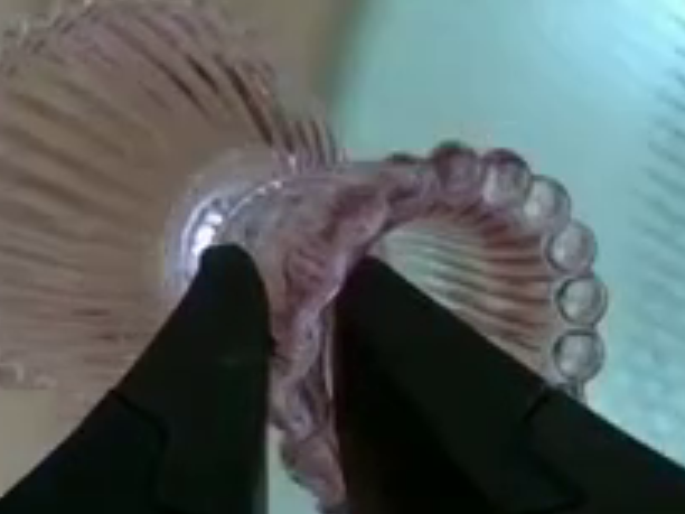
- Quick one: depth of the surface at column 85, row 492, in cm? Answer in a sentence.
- Seen from the camera, the surface at column 85, row 492 lies at a depth of 6.3 cm.
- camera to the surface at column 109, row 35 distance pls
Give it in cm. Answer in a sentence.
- The estimated depth of the surface at column 109, row 35 from the camera is 16.2 cm.
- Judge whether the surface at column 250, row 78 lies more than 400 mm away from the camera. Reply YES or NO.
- NO
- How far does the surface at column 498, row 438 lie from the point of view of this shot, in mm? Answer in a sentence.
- Looking through the camera, the surface at column 498, row 438 is about 72 mm away.
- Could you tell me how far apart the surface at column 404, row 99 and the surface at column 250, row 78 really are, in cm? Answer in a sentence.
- The straight-line distance between the surface at column 404, row 99 and the surface at column 250, row 78 is 11.8 cm.
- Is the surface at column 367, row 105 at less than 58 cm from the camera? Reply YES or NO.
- YES
